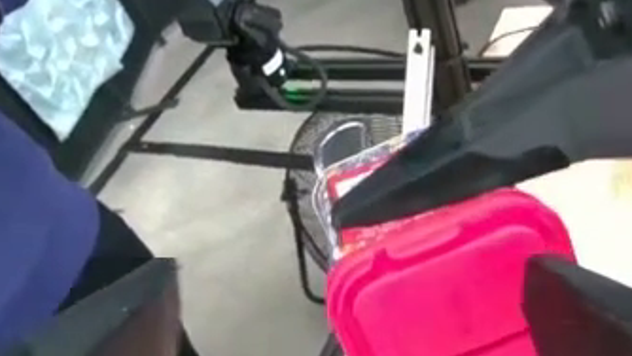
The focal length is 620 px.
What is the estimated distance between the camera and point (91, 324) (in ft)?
0.256

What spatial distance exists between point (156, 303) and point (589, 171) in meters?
0.503

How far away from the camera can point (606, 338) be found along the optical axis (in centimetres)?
8.9

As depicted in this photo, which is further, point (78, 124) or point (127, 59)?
point (127, 59)

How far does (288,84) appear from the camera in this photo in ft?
2.445

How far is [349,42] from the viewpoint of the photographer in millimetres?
2428

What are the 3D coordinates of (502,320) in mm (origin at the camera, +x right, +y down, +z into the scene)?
(35, 27, 116)

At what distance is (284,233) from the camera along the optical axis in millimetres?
1807

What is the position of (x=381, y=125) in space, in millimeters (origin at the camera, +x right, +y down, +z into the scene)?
(72, -58, 687)

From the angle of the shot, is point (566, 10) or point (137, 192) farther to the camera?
point (137, 192)

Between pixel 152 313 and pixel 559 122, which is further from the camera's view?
pixel 559 122

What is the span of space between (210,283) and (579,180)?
138.9 cm

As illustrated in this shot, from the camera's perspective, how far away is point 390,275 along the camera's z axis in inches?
4.43

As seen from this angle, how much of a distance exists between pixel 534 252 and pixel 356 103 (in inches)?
23.10

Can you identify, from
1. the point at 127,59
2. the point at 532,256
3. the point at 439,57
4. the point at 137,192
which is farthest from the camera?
the point at 127,59

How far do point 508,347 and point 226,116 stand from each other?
7.510ft

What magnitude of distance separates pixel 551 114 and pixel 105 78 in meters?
2.628

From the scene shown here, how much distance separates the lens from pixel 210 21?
2.201 ft

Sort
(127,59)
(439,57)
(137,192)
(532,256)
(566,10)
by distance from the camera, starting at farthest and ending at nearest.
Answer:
(127,59) > (137,192) > (439,57) > (566,10) > (532,256)

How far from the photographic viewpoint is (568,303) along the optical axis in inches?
3.91

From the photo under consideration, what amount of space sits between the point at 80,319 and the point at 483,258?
6.9 centimetres

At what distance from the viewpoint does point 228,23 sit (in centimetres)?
67.1

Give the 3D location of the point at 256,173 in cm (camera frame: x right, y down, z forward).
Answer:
(-19.8, -1.6, 205.4)
